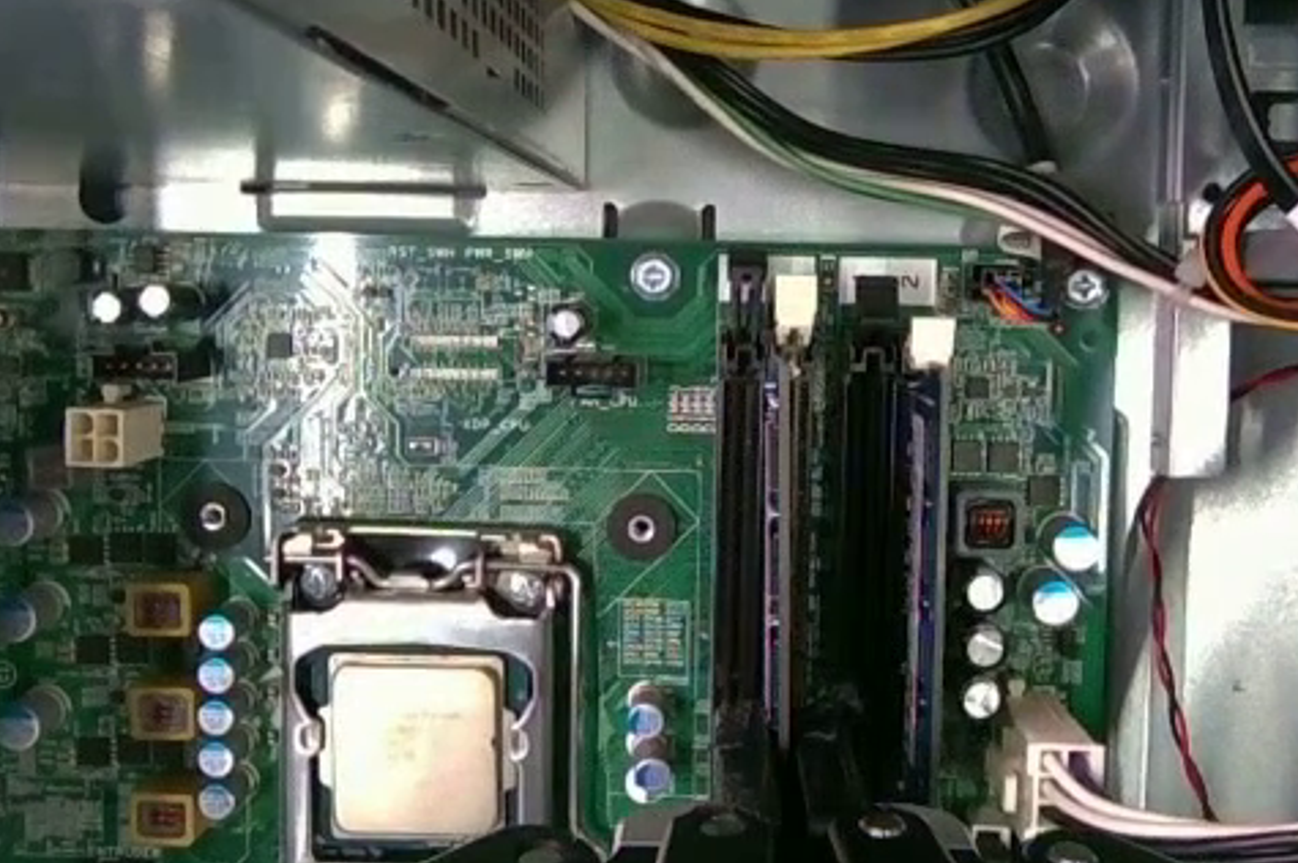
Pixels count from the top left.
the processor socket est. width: 1.2 in.
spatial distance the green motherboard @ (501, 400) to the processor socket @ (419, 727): 2.3 in.
